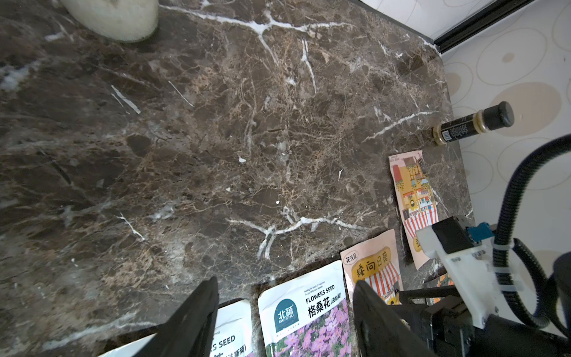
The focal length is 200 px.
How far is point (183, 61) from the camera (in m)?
0.19
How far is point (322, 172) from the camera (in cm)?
25.4
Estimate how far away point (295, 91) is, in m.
0.25
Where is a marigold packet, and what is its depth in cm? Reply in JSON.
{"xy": [415, 195], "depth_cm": 34.6}
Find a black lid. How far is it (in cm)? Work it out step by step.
Pixel: (498, 114)
Edges: (496, 105), (500, 127)
Size in the image = √((500 − 496)² + (127 − 105)²) = 22 px
Actual size ≈ 3.5 cm
Distance = focal length × actual size ÷ size in the image = 200 × 3.5 ÷ 22 = 31.8 cm
